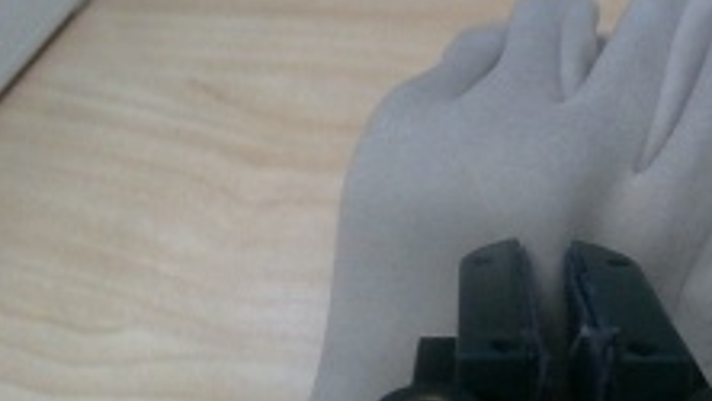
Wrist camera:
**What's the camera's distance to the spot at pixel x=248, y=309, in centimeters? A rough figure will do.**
20 centimeters.

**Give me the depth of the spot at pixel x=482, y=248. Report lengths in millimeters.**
94 millimeters.

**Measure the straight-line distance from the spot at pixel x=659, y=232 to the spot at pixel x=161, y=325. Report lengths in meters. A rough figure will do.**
0.14 meters.

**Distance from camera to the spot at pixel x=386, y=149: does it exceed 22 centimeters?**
Nope.

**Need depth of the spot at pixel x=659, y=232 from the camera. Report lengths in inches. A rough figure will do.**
4 inches.

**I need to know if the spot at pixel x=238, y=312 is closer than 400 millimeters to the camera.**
Yep.

